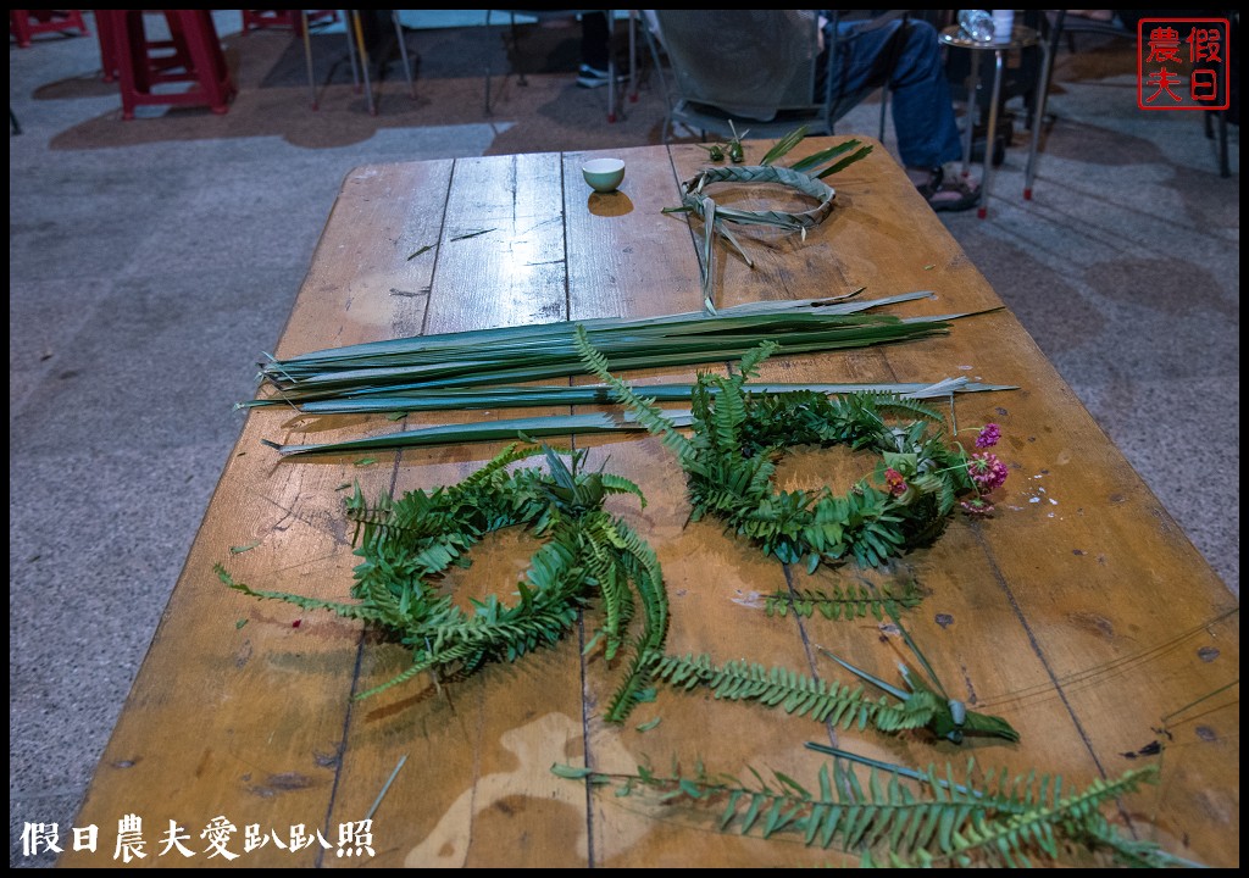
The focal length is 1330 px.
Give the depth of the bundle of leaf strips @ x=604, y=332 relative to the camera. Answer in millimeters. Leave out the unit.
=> 1449
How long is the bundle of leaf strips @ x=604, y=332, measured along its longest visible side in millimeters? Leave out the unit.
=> 769
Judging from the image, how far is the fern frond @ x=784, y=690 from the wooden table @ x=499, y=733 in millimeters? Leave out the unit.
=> 223
